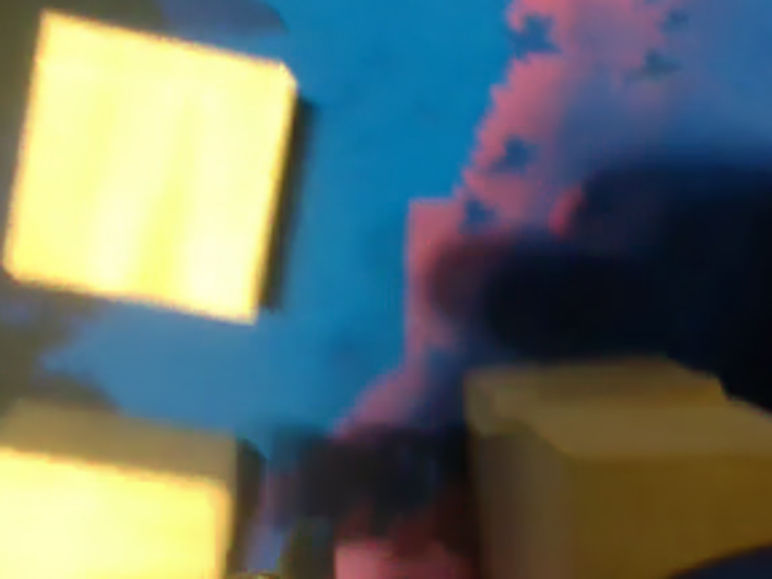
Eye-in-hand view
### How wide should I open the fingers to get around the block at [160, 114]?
The block at [160, 114] is approximately 61 mm in width.

